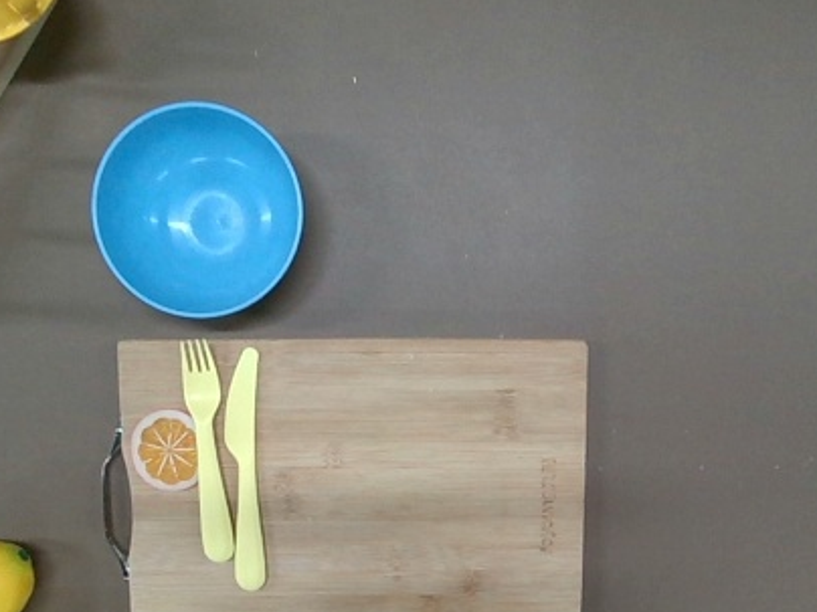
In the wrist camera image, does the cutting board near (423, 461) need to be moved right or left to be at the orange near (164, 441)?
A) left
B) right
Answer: A
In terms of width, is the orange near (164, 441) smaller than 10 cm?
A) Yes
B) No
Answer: A
